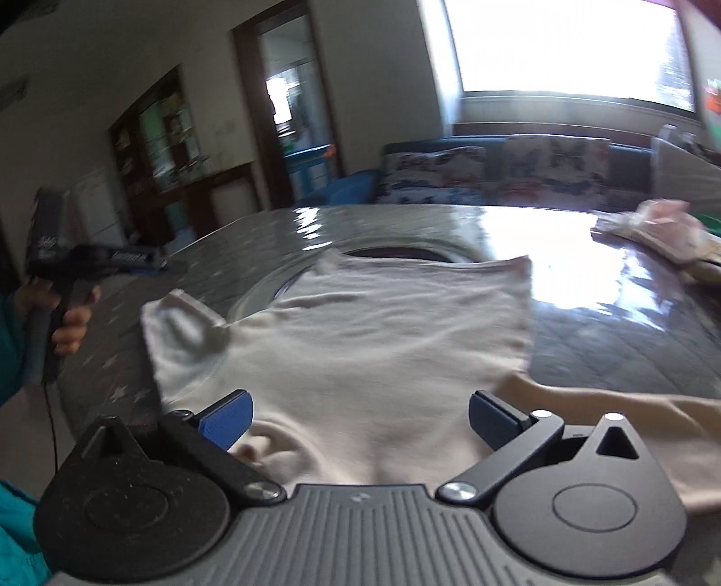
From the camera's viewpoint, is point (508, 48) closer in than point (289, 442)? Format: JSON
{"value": false}
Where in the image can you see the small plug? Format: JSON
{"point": null}
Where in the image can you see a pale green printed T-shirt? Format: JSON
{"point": null}
